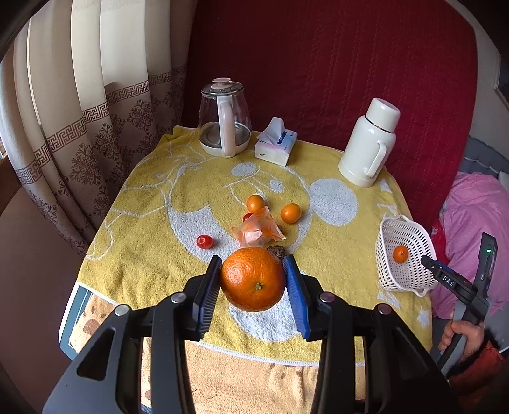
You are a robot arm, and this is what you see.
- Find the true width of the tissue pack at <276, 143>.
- Around 9.4 cm, I'd say.
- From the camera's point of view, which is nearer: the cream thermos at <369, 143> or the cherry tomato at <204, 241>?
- The closer one is the cherry tomato.
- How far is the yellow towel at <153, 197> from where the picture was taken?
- Its depth is about 41.5 cm.
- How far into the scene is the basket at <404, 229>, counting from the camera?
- It's roughly 34.4 cm from the lens.
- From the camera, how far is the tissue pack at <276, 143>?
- I'd estimate 49.7 cm.
